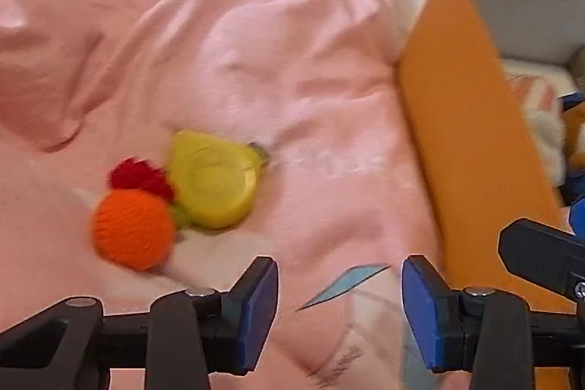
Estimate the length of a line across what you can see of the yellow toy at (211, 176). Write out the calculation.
Real size ≈ 5.2 cm
Opposite edges: (199, 225), (221, 138)
Apparent size = √((221 - 199)² + (225 - 138)²) = 90 px
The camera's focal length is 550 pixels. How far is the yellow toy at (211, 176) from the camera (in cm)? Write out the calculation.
Depth = focal length × real size / apparent size = 550 × 5.2 / 90 = 31.8 cm
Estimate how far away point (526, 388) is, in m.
0.07
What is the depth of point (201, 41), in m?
0.35
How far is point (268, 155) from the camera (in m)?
0.32
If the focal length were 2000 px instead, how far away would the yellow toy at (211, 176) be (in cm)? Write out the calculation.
Depth = focal length × real size / apparent size = 2000 × 5.2 / 90 = 115.6 cm
